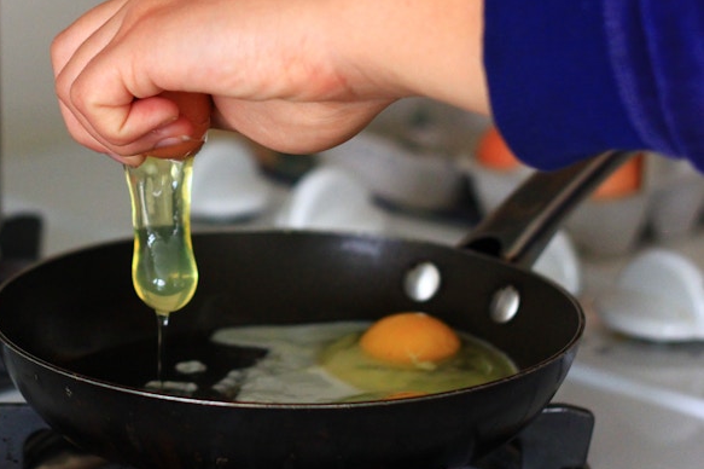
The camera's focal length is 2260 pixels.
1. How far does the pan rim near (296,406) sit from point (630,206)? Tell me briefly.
approx 412 mm
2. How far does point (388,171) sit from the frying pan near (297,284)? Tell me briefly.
approx 251 mm
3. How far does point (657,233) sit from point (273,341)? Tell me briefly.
approx 299 mm
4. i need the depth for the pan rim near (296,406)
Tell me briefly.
706 mm from the camera.
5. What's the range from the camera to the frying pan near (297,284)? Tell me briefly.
Maybe 918 mm.
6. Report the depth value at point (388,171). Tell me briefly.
1158 mm from the camera.
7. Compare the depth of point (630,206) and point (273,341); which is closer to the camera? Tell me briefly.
Pretty sure it's point (273,341).
